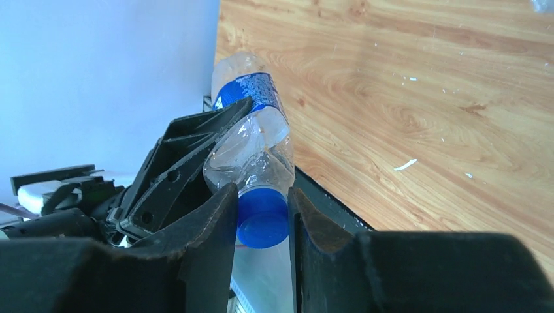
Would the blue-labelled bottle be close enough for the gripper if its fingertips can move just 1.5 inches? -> yes
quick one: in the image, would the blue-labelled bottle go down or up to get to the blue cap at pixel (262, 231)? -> down
